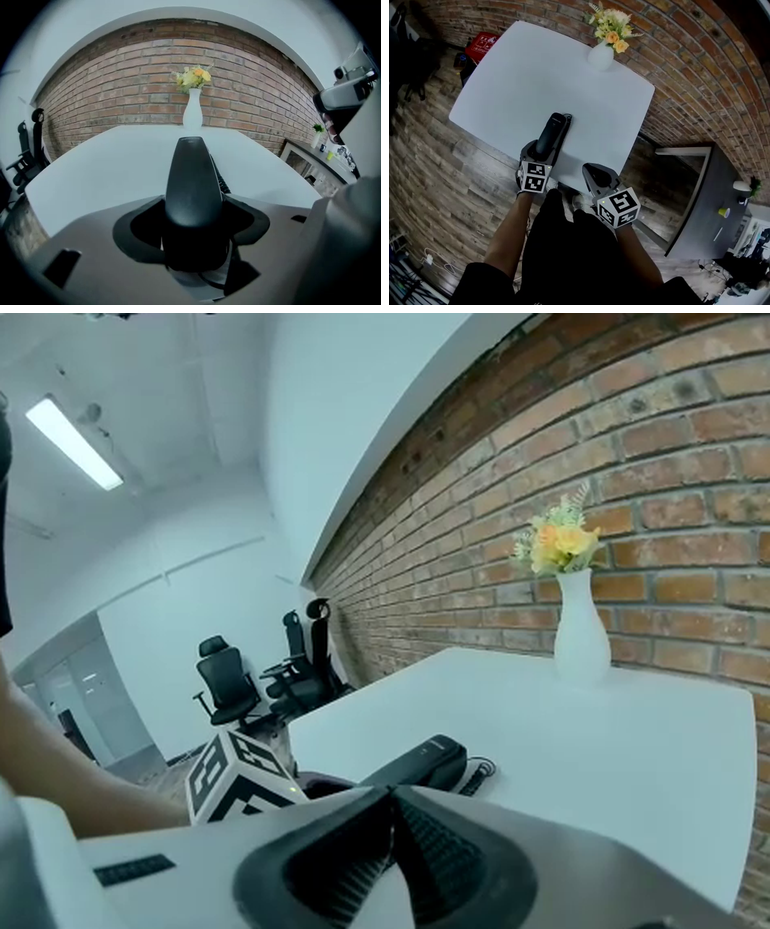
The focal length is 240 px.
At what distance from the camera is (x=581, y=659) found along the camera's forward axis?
1.127 feet

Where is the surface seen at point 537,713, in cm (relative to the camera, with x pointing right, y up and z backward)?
(25.0, -14.6, -33.9)

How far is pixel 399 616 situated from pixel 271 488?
2.101m

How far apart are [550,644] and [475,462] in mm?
462

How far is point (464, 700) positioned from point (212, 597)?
2753 millimetres

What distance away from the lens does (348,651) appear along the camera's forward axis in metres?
2.210

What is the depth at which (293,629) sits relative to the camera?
8.288 ft

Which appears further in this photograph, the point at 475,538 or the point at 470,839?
the point at 475,538

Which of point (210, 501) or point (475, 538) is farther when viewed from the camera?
point (210, 501)

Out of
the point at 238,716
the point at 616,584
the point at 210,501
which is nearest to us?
the point at 616,584

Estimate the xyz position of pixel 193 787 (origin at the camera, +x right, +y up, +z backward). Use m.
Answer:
(-0.149, -0.120, -0.133)

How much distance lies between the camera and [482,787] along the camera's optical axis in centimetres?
24.8

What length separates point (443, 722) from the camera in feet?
1.367

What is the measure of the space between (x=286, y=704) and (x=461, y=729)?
1780mm

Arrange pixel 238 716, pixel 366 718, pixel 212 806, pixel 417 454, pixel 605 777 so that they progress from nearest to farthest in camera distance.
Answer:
pixel 212 806 → pixel 605 777 → pixel 366 718 → pixel 417 454 → pixel 238 716

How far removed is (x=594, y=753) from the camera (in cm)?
21.9

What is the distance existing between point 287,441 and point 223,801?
1752mm

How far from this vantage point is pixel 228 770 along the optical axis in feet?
0.410

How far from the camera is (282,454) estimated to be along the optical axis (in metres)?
1.475

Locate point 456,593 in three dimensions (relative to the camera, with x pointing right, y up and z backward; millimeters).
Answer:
(218, 90, -740)

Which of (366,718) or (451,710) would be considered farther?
(366,718)

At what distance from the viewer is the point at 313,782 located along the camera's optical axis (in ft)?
0.770

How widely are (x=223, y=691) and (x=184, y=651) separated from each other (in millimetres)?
631
